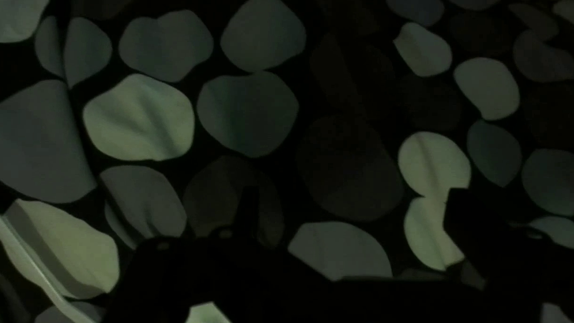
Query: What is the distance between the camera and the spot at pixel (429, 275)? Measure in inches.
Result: The camera is 10.1 in from the spot at pixel (429, 275).
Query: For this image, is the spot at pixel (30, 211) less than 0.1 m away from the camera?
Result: No.
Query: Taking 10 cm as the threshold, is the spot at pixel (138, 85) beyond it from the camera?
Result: Yes.
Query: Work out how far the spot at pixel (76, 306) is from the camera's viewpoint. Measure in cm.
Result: Approximately 27.6 cm.
